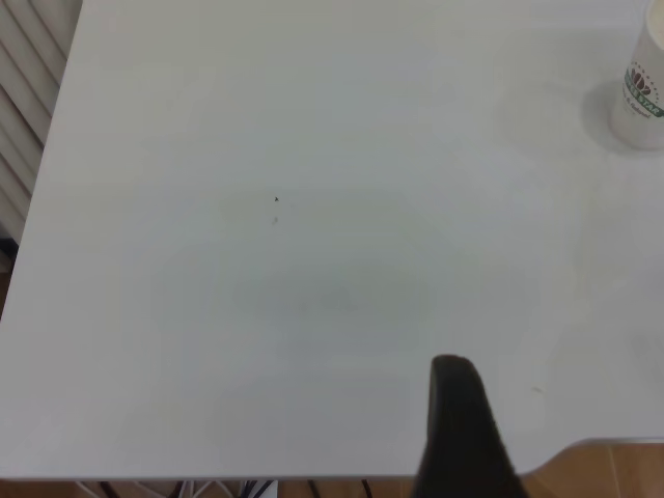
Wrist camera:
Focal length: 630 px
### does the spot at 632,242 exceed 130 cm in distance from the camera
no

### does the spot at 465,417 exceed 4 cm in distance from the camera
yes

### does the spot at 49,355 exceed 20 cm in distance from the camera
yes

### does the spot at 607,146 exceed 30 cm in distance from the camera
yes

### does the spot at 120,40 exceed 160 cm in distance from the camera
no

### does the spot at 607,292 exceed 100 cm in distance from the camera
no

